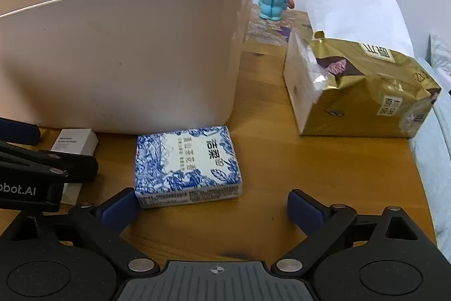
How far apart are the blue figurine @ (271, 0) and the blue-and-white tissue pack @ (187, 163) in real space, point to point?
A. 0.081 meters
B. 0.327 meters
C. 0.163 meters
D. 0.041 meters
B
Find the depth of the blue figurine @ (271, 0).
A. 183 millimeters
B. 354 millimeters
B
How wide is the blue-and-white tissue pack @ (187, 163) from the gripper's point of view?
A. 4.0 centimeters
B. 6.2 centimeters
B
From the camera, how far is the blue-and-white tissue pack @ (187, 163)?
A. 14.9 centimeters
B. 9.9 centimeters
A
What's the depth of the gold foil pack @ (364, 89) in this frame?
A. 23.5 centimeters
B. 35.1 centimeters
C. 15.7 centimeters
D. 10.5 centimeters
C
